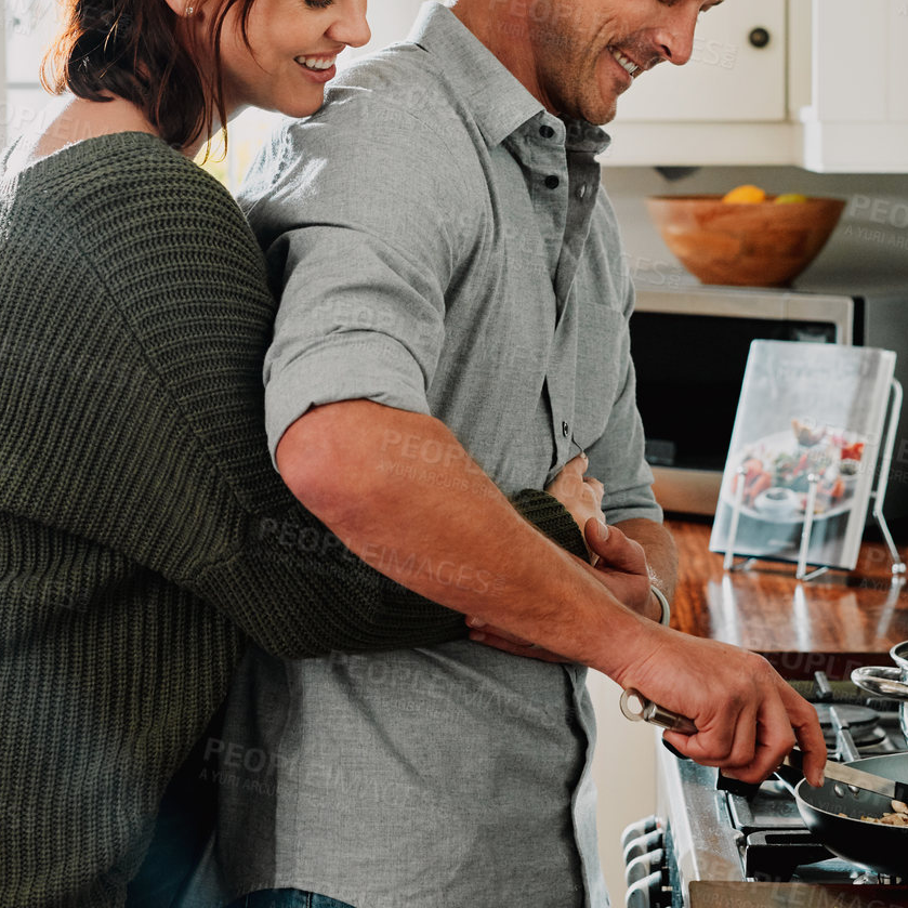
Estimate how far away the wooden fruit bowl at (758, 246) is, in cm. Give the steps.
Endpoints: (647, 203), (845, 206)
True span ≈ 31.1 cm
Apparent span = √((845 − 647)² + (206 − 203)²) = 198 px
Focal length ≈ 1720 px
Distance from the camera = focal length × true span / apparent span = 1720 × 31.1 / 198 = 270.2 cm
